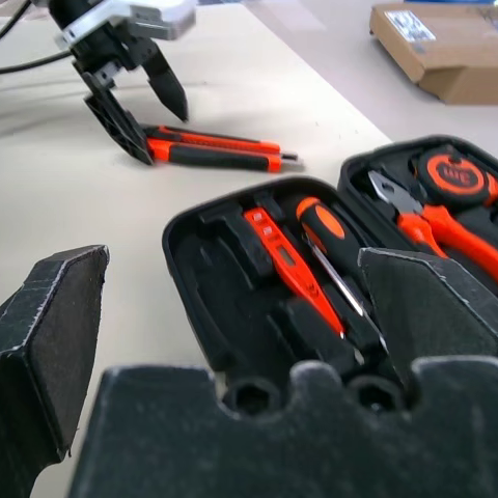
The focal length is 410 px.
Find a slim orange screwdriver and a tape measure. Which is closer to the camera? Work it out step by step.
Slim orange screwdriver: at (287, 261), depth: about 26.6 cm
Tape measure: at (449, 175), depth: about 31.7 cm
Compare the depths: 26.6 < 31.7
Closer: slim orange screwdriver
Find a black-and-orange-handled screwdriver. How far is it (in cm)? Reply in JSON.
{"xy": [327, 223], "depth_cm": 28.5}
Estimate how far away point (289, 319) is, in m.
0.24
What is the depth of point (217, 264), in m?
0.28
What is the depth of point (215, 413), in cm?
4.7
